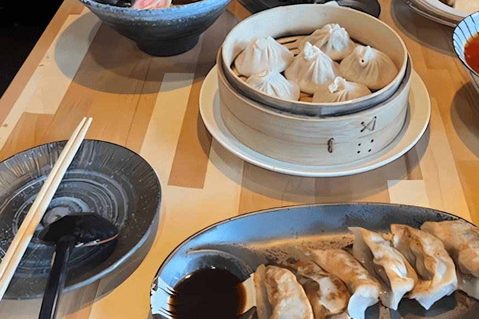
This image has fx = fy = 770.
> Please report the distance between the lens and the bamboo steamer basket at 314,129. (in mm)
Somewhere near 747 mm.
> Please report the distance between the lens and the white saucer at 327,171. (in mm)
Somewhere near 762 mm.
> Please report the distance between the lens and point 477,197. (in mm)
Somewhere near 771 mm.
